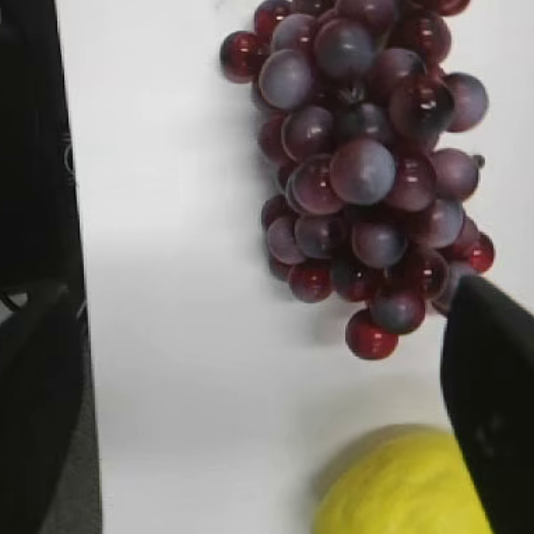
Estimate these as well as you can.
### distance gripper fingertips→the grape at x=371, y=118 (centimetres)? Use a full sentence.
The grape at x=371, y=118 lies roughly 10.0 cm from the fingertips.

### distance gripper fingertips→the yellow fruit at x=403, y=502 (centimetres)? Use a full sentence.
The yellow fruit at x=403, y=502 lies roughly 15.0 cm from the fingertips.

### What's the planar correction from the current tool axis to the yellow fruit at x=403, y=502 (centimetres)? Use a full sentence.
The in-plane displacement from the gripper axis to the yellow fruit at x=403, y=502 amounts to 4.8 cm right and 12.2 cm down.

